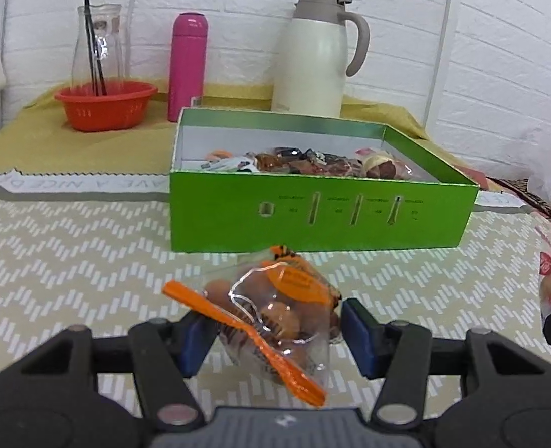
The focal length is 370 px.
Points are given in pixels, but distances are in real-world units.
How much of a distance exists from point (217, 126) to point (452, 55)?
2.080 ft

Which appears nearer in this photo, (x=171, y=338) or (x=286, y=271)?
(x=171, y=338)

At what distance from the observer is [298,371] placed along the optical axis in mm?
117

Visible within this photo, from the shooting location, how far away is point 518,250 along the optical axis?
14.30 inches

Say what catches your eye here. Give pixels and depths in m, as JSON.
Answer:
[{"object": "beige-and-white chevron-patterned tablecloth", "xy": [27, 262], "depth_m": 0.247}]

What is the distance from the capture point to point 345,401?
0.187 meters

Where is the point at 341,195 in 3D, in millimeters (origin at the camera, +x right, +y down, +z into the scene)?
(52, -22, 291)

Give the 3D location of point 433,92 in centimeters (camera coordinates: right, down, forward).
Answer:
(36.8, -30.8, 78.1)

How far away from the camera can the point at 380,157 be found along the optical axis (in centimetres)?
36.7

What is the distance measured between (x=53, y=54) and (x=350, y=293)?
2.362 ft

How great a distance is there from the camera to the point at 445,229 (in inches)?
13.19

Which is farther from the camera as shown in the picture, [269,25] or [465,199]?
[269,25]

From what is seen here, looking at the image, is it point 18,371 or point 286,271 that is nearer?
point 18,371

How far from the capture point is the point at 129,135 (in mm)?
529

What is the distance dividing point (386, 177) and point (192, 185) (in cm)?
20.2

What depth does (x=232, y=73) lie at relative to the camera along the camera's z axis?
699 millimetres

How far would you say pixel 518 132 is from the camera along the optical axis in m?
0.878

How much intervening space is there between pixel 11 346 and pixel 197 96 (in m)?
0.545
